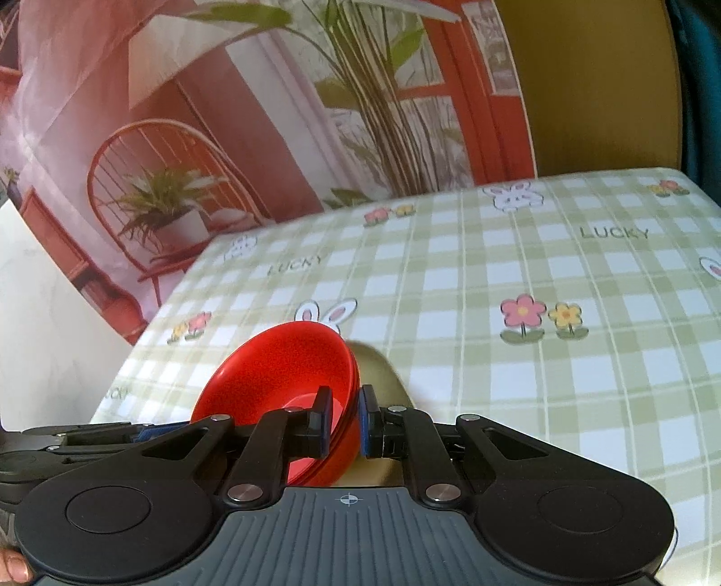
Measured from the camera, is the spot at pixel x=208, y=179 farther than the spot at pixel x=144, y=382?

Yes.

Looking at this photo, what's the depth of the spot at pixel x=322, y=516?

Roughly 0.051m.

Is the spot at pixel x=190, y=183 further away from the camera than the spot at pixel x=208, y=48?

Yes.

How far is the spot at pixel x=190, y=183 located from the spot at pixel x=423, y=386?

Roughly 0.593m.

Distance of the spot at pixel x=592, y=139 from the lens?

Roughly 0.374m.

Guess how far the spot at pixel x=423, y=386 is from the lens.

Roughly 0.261m.

